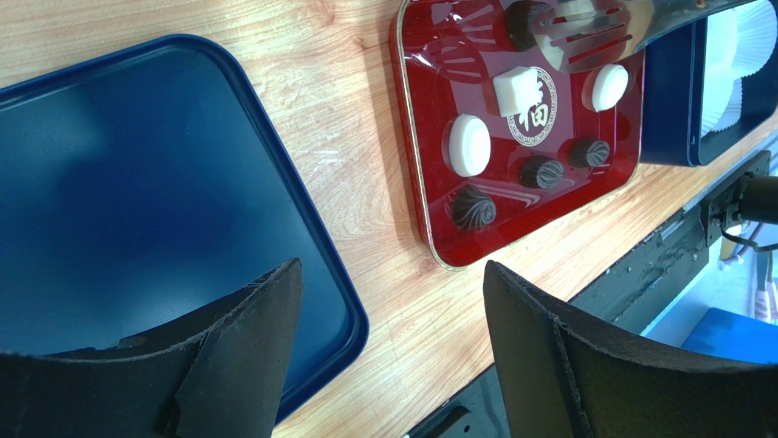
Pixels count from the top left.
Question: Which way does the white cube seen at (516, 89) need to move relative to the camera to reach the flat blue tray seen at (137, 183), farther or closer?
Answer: Closer

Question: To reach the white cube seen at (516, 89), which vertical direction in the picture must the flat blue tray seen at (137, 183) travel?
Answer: Up

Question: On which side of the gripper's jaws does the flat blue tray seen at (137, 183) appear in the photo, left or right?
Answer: Left

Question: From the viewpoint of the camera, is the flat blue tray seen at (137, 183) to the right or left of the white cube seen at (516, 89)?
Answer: Left

